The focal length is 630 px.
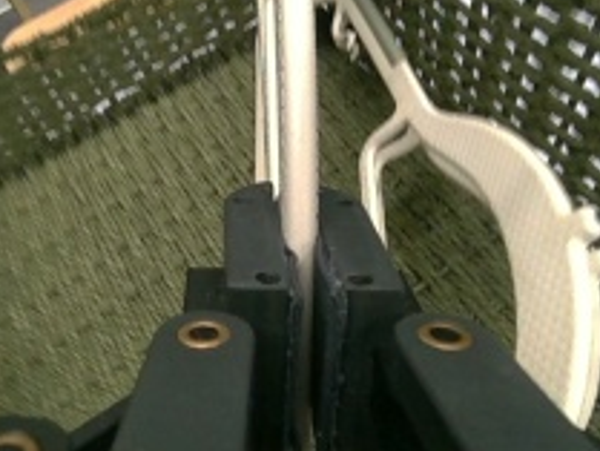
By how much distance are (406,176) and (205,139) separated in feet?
0.345

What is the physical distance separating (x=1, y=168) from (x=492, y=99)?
0.250m

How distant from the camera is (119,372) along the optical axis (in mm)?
264

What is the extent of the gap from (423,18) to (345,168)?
0.076 meters

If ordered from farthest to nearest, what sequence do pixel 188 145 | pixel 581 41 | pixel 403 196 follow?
pixel 188 145 > pixel 403 196 > pixel 581 41

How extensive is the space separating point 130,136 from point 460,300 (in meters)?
0.189

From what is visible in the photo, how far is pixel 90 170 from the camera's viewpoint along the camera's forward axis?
0.323m

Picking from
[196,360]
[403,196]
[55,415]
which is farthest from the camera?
[403,196]

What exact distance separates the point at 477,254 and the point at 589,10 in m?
0.111

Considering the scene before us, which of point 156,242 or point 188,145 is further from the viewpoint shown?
point 188,145

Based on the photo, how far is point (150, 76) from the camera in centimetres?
34.0

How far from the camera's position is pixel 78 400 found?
0.259m

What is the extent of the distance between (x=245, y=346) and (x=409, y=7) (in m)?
0.243

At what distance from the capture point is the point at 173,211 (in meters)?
0.304

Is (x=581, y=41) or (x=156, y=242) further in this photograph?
(x=156, y=242)

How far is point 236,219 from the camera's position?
0.317 feet

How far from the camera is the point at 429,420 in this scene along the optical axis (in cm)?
6.5

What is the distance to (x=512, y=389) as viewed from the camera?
0.066 meters

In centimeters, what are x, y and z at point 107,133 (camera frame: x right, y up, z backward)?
(-10.8, 5.1, -33.7)

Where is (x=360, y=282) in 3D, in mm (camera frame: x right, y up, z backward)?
(8, -8, -85)

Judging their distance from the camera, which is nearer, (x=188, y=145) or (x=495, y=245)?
(x=495, y=245)

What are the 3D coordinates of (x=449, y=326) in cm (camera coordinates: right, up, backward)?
(1.7, -1.2, -7.6)

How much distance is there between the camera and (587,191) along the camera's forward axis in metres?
0.247
